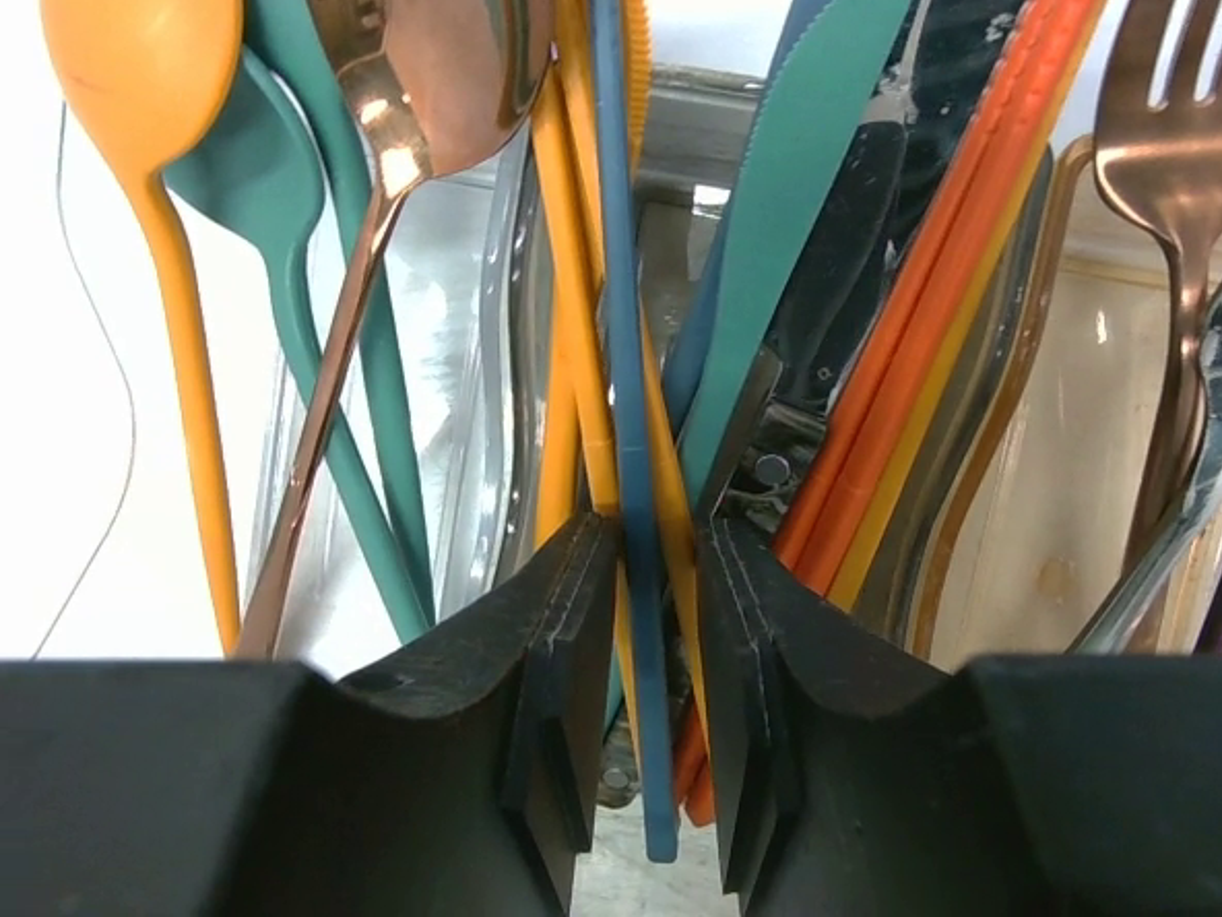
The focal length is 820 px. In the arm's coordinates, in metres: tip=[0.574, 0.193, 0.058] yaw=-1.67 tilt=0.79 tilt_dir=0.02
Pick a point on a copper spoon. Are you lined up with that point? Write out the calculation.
Copper spoon: at (428, 13)
Spot straight below the gripper: (640, 521)
Offset right in the picture ≈ -0.021 m
Offset up in the picture ≈ 0.074 m
Picture right, in the arm's axes = (cos(yaw), sin(yaw)) = (cos(-1.67), sin(-1.67)) = (-0.099, -0.995)
Picture up, in the arm's axes = (-sin(yaw), cos(yaw)) = (0.995, -0.099)
Move = offset right × picture right + offset up × picture up = -0.021 × (-0.099, -0.995) + 0.074 × (0.995, -0.099) = (0.076, 0.014) m
Goal = tip + move = (0.574, 0.193) + (0.076, 0.014) = (0.650, 0.207) m
Length of the move = √(0.076² + 0.014²) = 0.077 m
Lined up (within 0.02 m)? 0.077 ≥ 0.02, so no
